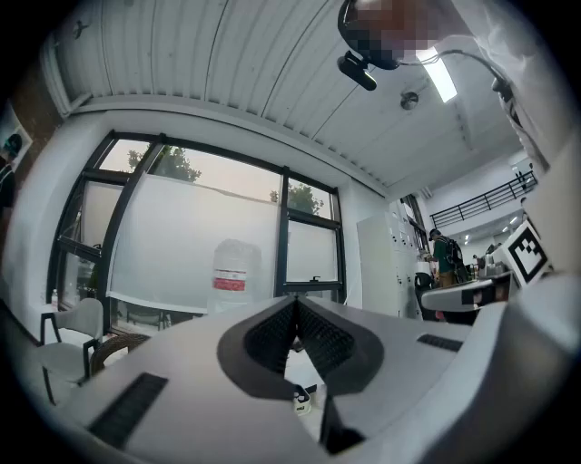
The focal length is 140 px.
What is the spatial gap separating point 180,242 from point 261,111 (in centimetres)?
165.9

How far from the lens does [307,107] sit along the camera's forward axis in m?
1.249

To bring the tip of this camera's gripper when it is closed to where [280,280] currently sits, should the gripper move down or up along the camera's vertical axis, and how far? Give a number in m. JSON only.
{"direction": "down", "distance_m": 0.437}

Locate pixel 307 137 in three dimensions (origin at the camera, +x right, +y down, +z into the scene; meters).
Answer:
(0.189, -1.253, 1.616)

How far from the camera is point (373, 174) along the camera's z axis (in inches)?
86.50

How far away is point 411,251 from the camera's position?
1.501 meters

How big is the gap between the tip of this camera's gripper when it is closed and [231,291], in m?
0.631

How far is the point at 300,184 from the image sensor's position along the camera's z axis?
194.4 centimetres

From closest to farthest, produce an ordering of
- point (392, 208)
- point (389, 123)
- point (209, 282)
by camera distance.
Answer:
point (209, 282) < point (389, 123) < point (392, 208)

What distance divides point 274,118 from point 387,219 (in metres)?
1.765

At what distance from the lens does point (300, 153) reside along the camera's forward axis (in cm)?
161.6

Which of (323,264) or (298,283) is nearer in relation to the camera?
(298,283)

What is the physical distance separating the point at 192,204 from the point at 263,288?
3.610 ft

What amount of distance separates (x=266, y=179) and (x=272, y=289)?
4.260 ft

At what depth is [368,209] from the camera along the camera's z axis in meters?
2.012

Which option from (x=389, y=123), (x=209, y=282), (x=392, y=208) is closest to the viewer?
(x=209, y=282)

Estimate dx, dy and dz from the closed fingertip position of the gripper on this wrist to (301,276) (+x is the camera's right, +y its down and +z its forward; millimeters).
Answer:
(90, 465, 1377)

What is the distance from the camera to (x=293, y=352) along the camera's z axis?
108.2 centimetres

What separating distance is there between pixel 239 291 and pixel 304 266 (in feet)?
3.299

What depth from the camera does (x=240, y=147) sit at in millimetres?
1468

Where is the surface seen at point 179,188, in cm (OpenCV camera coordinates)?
(-116.9, -43.2, 113.9)

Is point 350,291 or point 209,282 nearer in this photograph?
point 209,282

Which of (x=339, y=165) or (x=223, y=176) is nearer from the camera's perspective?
(x=223, y=176)

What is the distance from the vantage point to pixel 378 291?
1263 millimetres

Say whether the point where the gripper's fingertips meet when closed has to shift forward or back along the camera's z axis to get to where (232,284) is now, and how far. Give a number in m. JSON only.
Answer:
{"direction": "forward", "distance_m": 0.505}

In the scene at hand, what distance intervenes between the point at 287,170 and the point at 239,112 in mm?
930

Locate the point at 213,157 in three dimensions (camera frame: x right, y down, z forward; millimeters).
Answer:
(-959, -894, 1407)
